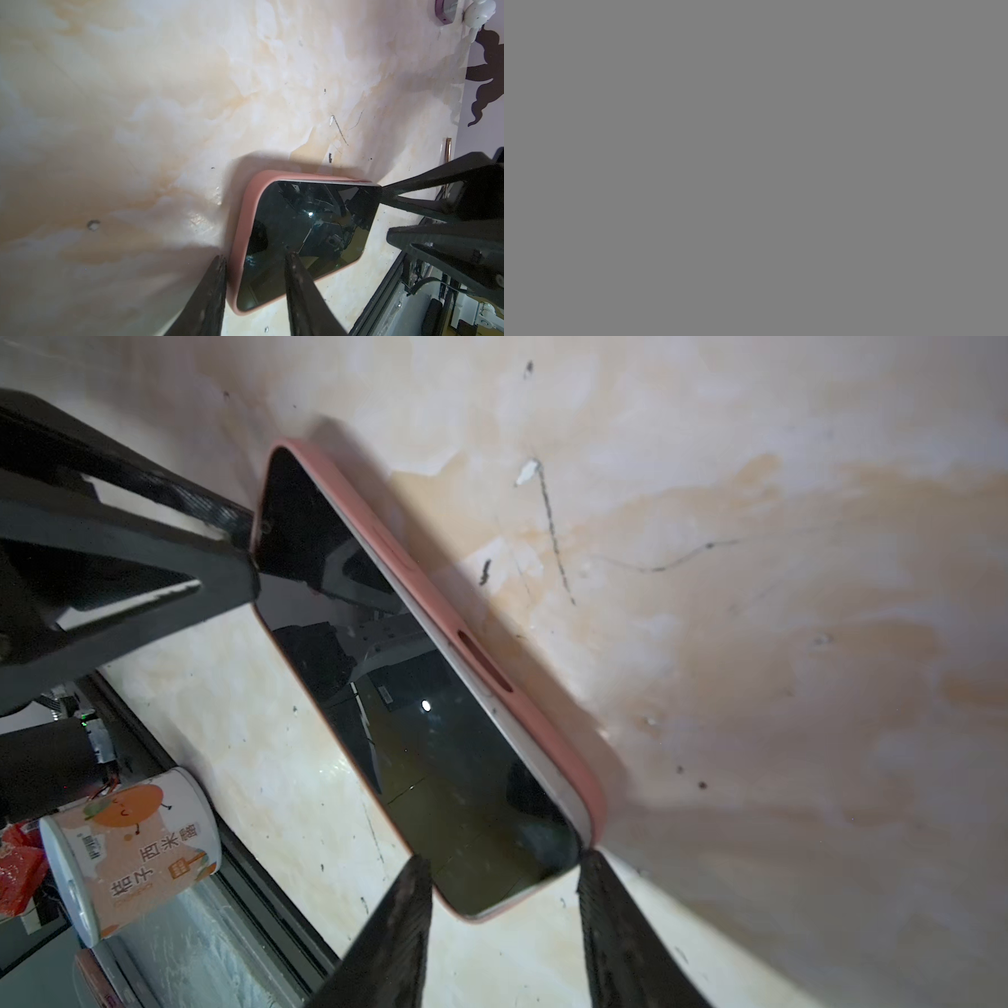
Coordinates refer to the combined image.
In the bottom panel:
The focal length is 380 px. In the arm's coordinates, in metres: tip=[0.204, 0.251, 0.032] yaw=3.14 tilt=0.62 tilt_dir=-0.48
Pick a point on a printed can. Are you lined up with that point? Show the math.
Printed can: pixel (135, 850)
Where the gripper would land if it went straight down: (519, 845)
Error right in the picture ~ -0.233 m
Error up in the picture ~ -0.075 m
Picture right, in the arm's axes = (cos(yaw), sin(yaw)) = (cos(3.14), sin(3.14)) = (-1.000, 0.002)
Picture up, in the arm's axes = (-sin(yaw), cos(yaw)) = (-0.002, -1.000)
Move = error right * picture right + error up * picture up = -0.233 * (-1.000, 0.002) + (-0.075) * (-0.002, -1.000) = (0.233, 0.075) m
Target = tip + move = (0.204, 0.251) + (0.233, 0.075) = (0.437, 0.326) m
Length of the move = sqrt(0.233**2 + 0.075**2) = 0.245 m
Lined up (within 0.02 m)? 0.245 >= 0.02, so no
